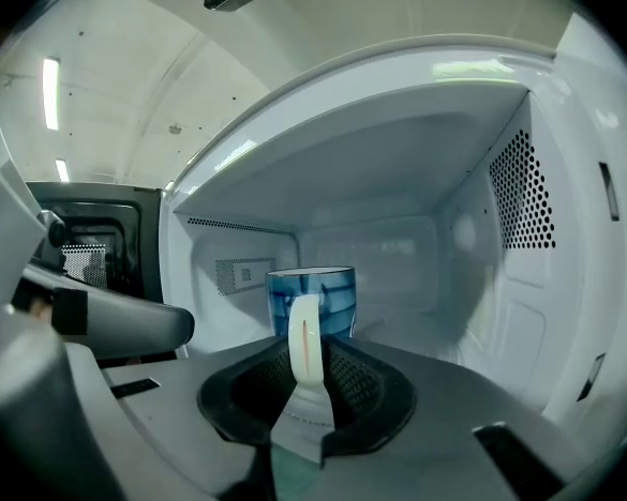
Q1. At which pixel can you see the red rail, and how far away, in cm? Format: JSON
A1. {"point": null, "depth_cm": null}

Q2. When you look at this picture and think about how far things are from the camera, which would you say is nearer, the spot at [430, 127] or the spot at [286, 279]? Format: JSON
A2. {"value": "spot at [430, 127]"}

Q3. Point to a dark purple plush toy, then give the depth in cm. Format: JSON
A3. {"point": null, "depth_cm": null}

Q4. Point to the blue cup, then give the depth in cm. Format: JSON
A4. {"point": [338, 298], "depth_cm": 11}

